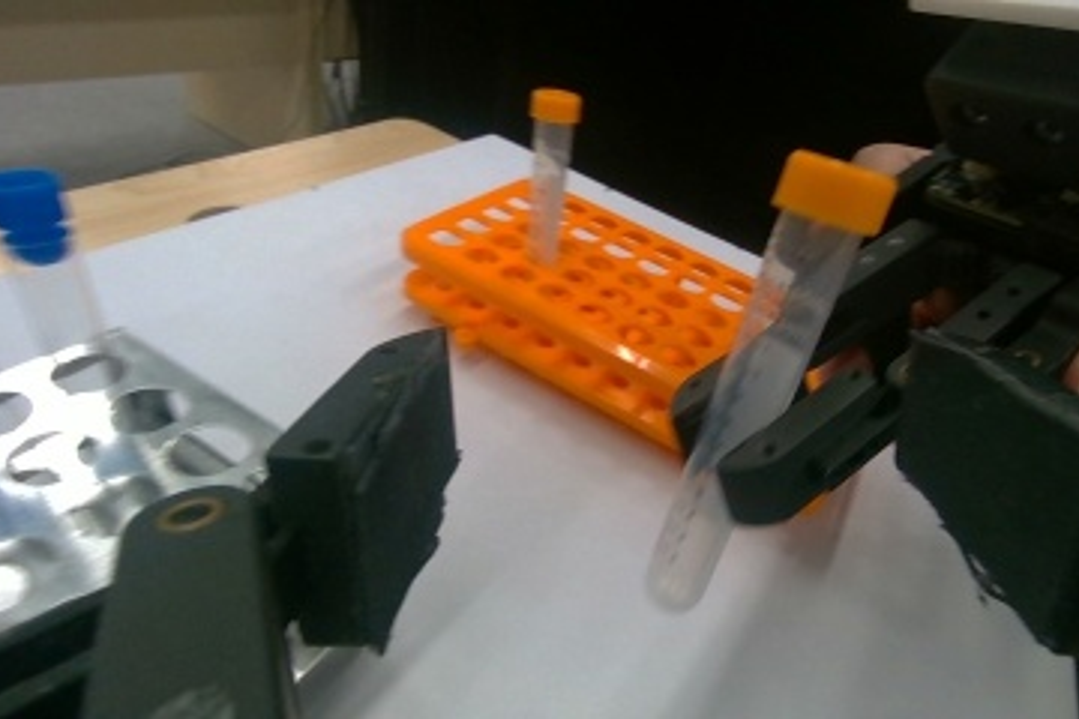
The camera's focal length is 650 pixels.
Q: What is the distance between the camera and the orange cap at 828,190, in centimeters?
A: Approximately 11.9 centimeters
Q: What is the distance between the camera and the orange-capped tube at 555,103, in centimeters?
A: Approximately 29.3 centimeters
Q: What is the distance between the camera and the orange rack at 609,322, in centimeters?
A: Approximately 30.9 centimeters
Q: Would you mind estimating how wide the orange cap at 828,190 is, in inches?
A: Approximately 0.4 inches
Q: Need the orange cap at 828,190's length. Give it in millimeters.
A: Approximately 20 millimeters
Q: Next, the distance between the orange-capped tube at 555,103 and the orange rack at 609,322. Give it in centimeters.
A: Approximately 10.2 centimeters
